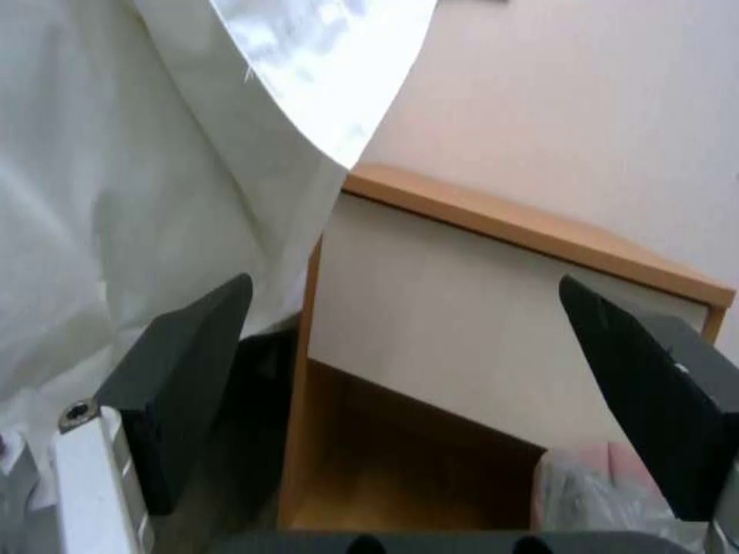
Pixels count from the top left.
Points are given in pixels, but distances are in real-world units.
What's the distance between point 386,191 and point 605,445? 284 millimeters.
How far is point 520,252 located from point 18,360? 346 millimeters.
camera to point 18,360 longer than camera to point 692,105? No.
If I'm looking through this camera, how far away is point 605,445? 365 millimeters.
